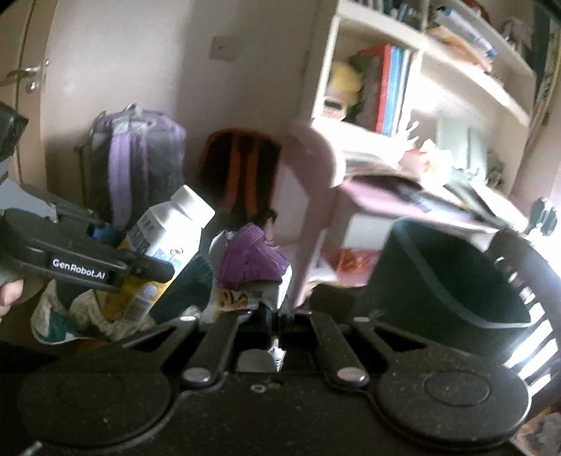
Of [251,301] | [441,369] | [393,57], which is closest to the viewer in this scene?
[441,369]

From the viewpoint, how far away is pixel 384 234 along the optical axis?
1.448ft

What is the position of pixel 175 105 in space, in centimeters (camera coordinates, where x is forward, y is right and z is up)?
(75.2, -34.3, 45.1)

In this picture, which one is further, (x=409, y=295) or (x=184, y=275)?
(x=184, y=275)

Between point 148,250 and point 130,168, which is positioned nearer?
point 148,250

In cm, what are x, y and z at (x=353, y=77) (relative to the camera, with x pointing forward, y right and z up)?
(64.2, 22.5, 47.6)

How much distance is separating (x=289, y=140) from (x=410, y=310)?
69.4cm

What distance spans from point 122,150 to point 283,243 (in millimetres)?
710

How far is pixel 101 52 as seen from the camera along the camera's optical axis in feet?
1.935

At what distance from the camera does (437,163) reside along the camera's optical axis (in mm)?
567

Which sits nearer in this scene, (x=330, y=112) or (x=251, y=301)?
(x=251, y=301)

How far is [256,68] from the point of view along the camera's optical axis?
0.730m

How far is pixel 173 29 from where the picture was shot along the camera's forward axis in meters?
0.610

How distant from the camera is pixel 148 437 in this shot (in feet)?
0.112

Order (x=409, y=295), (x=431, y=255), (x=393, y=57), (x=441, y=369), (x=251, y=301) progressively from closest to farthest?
1. (x=441, y=369)
2. (x=251, y=301)
3. (x=409, y=295)
4. (x=431, y=255)
5. (x=393, y=57)

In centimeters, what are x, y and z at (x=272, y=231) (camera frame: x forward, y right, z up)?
(90.4, -1.7, 2.6)

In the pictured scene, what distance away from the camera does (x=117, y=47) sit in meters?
0.599

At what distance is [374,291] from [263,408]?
32.7 centimetres

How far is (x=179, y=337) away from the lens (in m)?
0.073

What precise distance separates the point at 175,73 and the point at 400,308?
0.901 metres

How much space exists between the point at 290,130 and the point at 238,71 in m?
0.280

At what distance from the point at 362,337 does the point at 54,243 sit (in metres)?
0.134

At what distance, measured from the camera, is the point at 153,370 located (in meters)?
0.055
